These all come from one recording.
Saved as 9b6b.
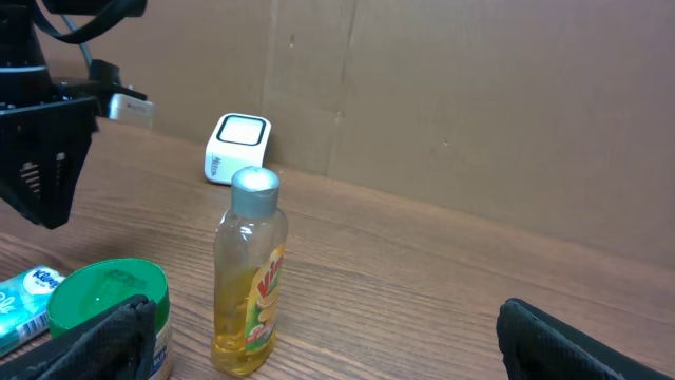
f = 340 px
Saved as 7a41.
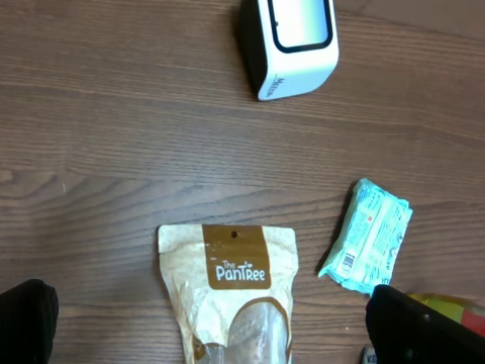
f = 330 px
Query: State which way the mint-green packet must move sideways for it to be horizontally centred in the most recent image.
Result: left
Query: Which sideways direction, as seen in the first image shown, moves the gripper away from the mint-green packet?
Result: right
